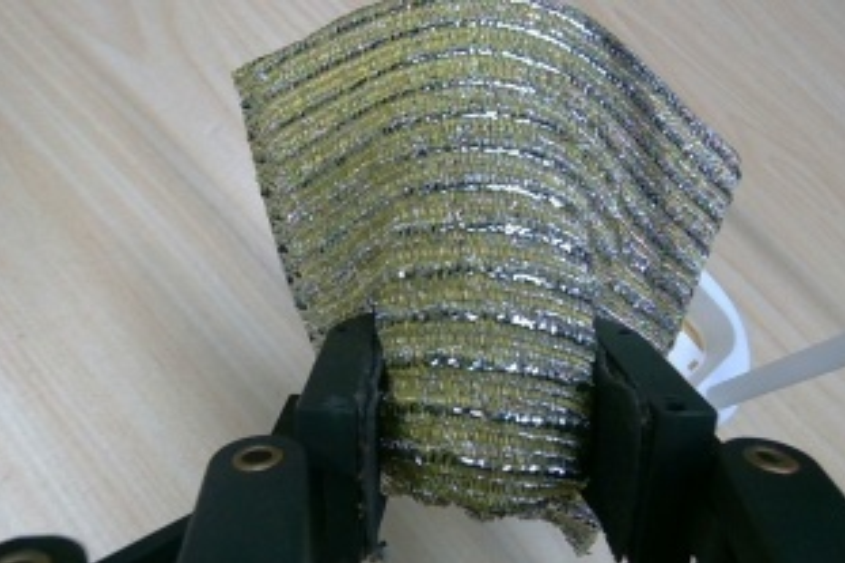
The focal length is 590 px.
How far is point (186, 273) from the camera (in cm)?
18.7
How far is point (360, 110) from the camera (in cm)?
9.7
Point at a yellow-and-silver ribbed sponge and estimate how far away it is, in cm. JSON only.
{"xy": [495, 178], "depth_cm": 9.0}
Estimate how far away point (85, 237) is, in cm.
18.5
